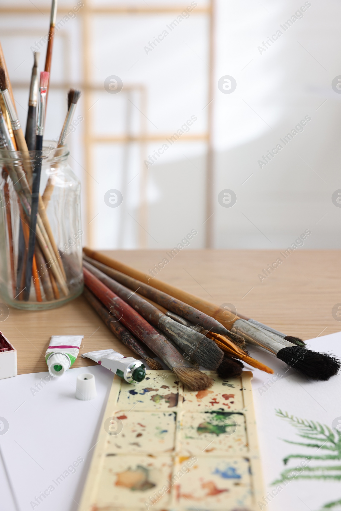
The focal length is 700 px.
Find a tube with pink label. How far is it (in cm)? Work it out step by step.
Pixel: (62, 353)
Edge pixels: (50, 374), (73, 335)
Span in the image = √((73 - 50)² + (374 - 335)²) = 45 px
Physical span ≈ 3.2 cm
Distance from the camera = focal length · physical span / span in the image = 700 · 3.2 / 45 = 49.8 cm
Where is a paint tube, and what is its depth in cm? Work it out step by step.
Pixel: (119, 364)
Edge pixels: (83, 353), (145, 375)
Span in the image = √((145 - 83)² + (375 - 353)²) = 66 px
Physical span ≈ 4.5 cm
Distance from the camera = focal length · physical span / span in the image = 700 · 4.5 / 66 = 47.7 cm
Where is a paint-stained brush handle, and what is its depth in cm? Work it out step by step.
Pixel: (135, 323)
Edge pixels: (83, 274), (190, 367)
Span in the image = √((190 - 83)² + (367 - 274)²) = 142 px
Physical span ≈ 10.6 cm
Distance from the camera = focal length · physical span / span in the image = 700 · 10.6 / 142 = 52.3 cm
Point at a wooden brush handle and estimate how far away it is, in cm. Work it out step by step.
Pixel: (165, 288)
Edge pixels: (84, 248), (236, 320)
Span in the image = √((236 - 84)² + (320 - 248)²) = 168 px
Physical span ≈ 13.5 cm
Distance from the camera = focal length · physical span / span in the image = 700 · 13.5 / 168 = 56.2 cm
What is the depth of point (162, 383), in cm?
46.6
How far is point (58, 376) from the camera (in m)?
0.484
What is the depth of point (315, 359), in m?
0.469
